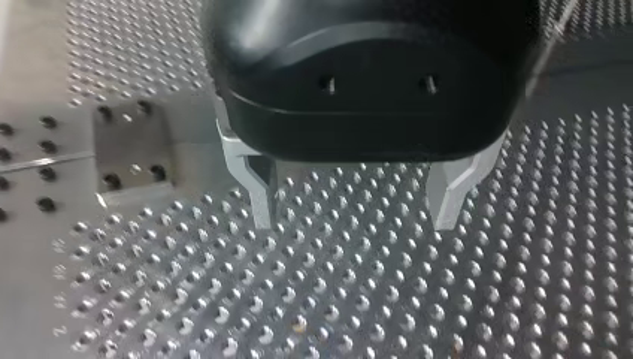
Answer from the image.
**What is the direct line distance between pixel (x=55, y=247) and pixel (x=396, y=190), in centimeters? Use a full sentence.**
Taking depth into account, pixel (x=55, y=247) and pixel (x=396, y=190) are 22.9 centimeters apart.

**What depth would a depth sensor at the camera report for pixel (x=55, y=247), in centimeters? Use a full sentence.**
The camera sees pixel (x=55, y=247) at a depth of 28.1 centimeters.

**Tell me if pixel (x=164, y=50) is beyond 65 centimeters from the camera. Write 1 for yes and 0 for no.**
0

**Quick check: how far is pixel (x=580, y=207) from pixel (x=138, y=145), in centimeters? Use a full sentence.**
In the real scene, pixel (x=580, y=207) and pixel (x=138, y=145) are separated by 33.4 centimeters, point to point.

